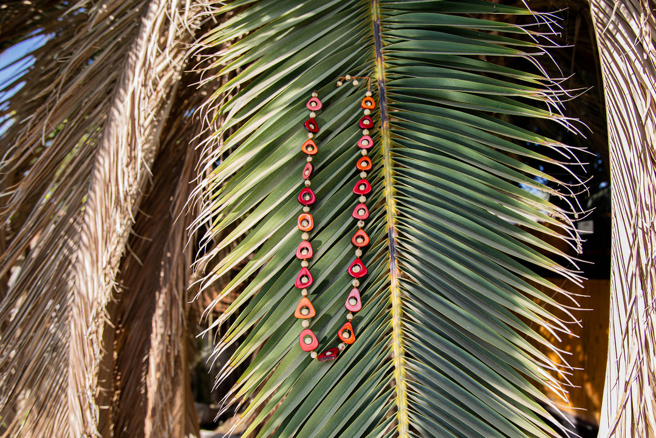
(1) Find the distance between the spot at pixel <248, 162> and the camera. (Unit: centimeters)
Solution: The spot at pixel <248, 162> is at a depth of 84.9 cm.
(2) How much distance separates the camera from the beaded necklace at <308, 226> in centimeters?
Solution: Measured from the camera, the beaded necklace at <308, 226> is 81.4 cm away.
(3) Work out how far the spot at pixel <334, 162> is from the camera's viewpoint. (Unit: centimeters)
Solution: The spot at pixel <334, 162> sits 83.1 cm from the camera.
(4) Could you work out the distance between the spot at pixel <248, 162> and the beaded necklace at <308, 226> in centimeters?
Solution: The Euclidean distance from the spot at pixel <248, 162> to the beaded necklace at <308, 226> measures 13.7 cm.
